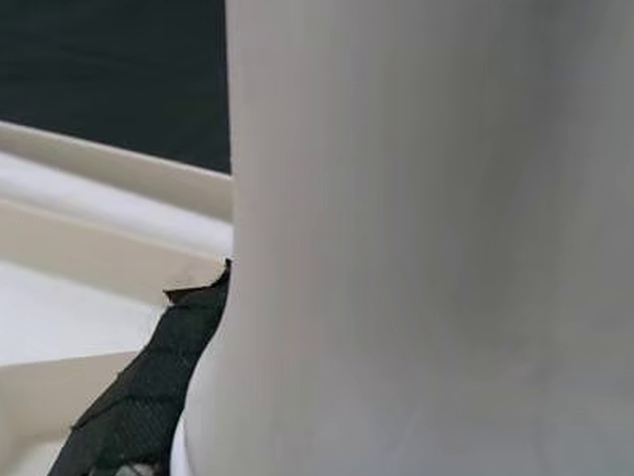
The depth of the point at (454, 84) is 53 mm.
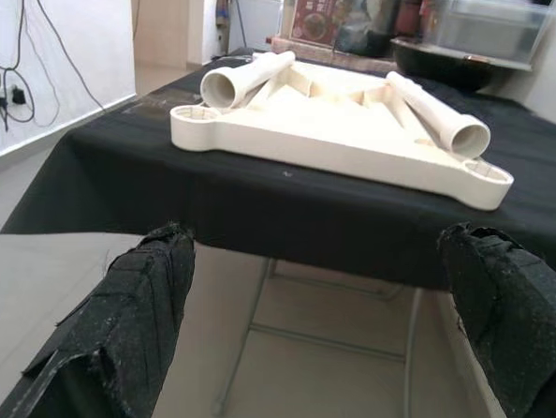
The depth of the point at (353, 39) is 1427 mm.
